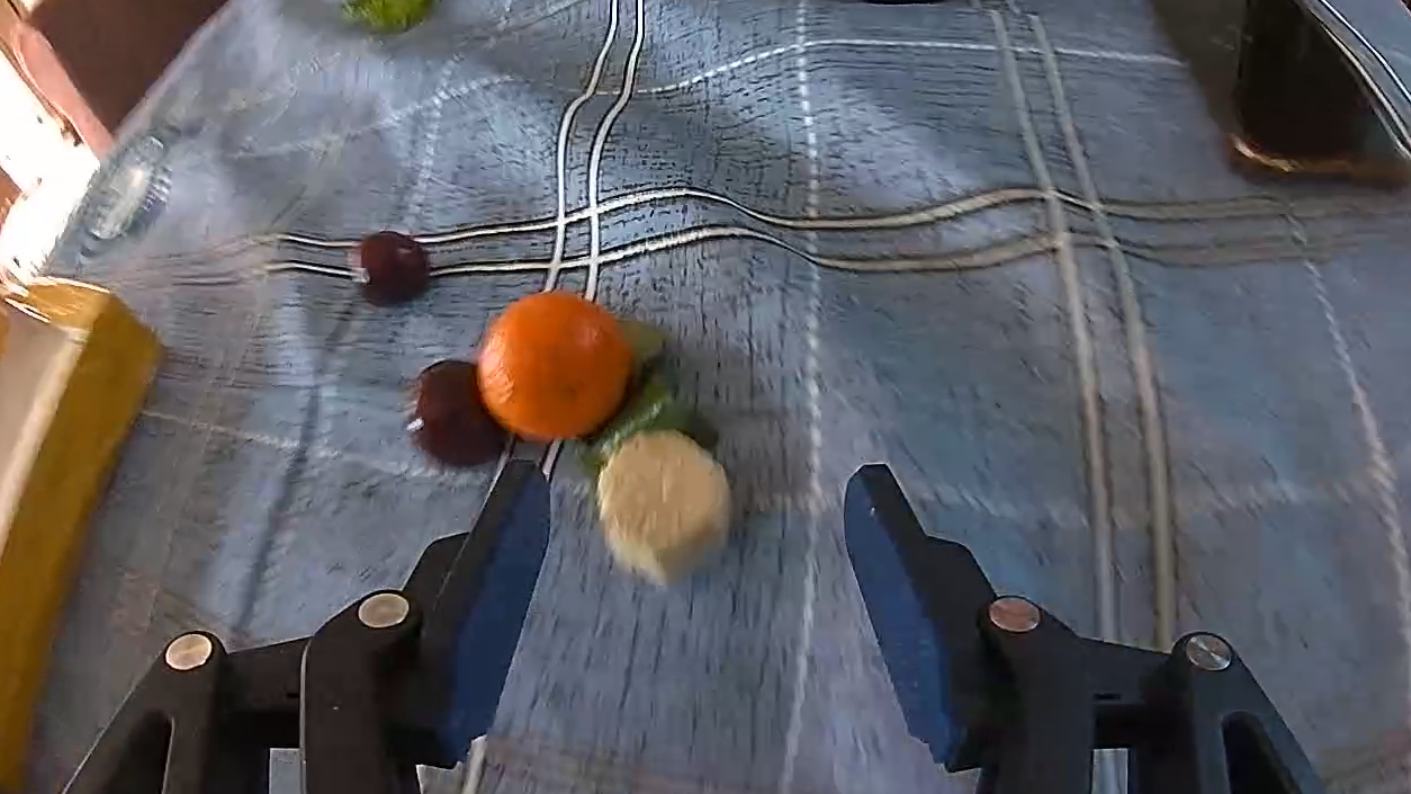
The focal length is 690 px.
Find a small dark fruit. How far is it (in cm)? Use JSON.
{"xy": [450, 422], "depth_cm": 16.7}
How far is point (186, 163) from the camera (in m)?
0.340
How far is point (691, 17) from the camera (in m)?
0.252
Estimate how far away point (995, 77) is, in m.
0.201
